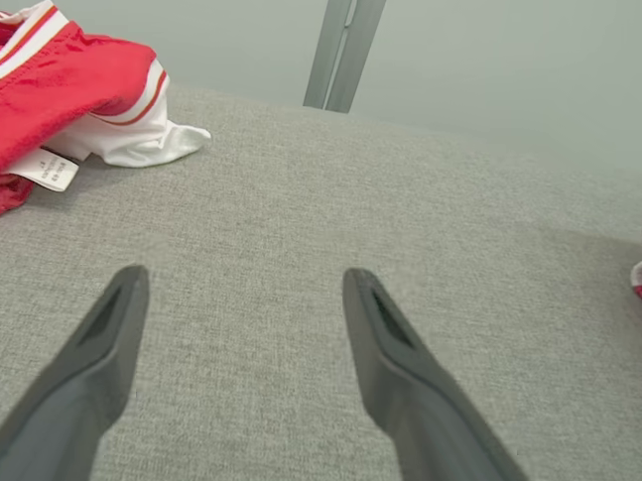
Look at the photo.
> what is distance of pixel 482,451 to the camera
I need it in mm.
69 mm
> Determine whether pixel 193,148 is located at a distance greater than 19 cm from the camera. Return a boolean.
true
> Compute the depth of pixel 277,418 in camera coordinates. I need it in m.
0.179 m
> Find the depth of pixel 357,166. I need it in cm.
34.7 cm
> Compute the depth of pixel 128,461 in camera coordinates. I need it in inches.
6.0 in
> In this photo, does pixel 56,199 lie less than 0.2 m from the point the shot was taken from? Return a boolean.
false
